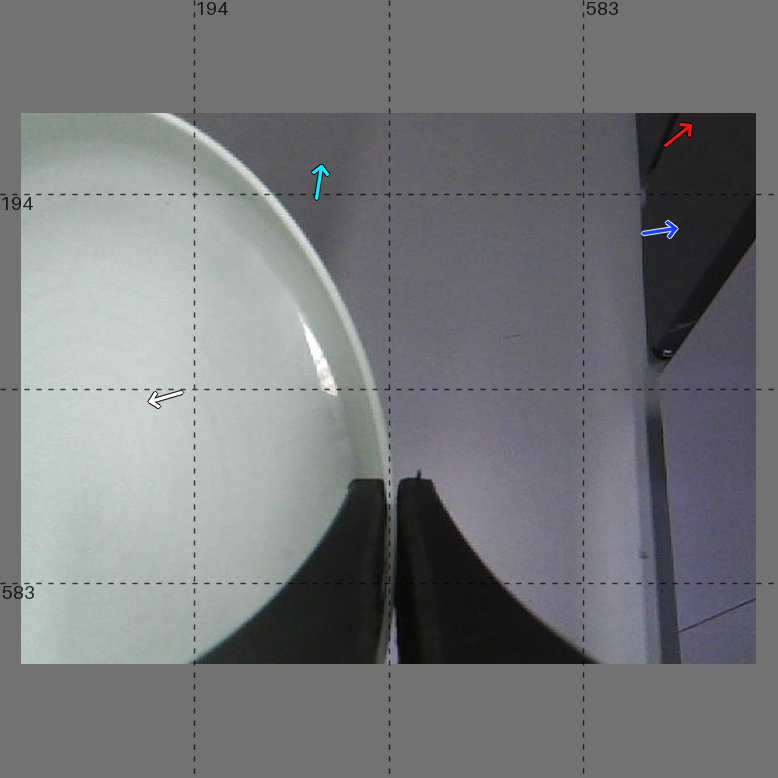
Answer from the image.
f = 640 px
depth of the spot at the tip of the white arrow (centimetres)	15.4
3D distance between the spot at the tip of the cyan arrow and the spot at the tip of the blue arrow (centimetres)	87.6
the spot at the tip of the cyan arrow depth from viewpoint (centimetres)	162.7
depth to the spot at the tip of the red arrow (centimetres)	121.9
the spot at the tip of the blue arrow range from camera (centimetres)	123.8
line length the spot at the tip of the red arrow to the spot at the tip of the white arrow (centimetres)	135.0
